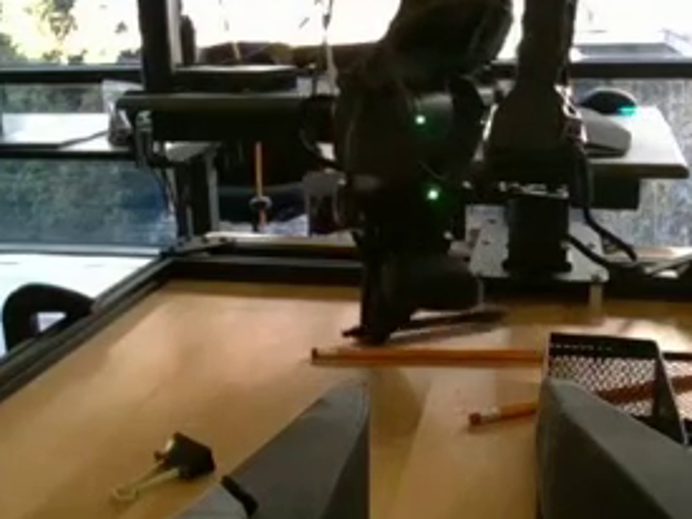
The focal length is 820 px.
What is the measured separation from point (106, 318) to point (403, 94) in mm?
342

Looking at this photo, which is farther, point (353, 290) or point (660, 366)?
point (353, 290)

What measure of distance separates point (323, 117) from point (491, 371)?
0.581m

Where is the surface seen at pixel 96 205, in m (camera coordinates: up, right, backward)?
(0.224, -1.036, -3.444)

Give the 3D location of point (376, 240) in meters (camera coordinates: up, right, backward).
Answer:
(0.014, 0.023, -0.613)

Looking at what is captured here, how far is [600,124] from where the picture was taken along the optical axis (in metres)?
1.057

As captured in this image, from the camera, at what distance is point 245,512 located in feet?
0.224

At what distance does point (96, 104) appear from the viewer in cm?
330.6

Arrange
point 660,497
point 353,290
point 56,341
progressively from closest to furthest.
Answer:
point 660,497 → point 56,341 → point 353,290

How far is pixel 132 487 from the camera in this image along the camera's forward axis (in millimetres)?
451

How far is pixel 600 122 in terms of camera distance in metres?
1.057

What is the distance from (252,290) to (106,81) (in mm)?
2737

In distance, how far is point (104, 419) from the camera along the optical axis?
1.761 ft

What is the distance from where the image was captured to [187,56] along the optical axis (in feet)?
3.977

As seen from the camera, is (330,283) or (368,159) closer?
(368,159)

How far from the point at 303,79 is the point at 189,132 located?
7.22 inches

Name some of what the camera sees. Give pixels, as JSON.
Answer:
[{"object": "black mesh organizer", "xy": [635, 381]}]

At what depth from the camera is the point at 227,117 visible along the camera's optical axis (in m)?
1.130
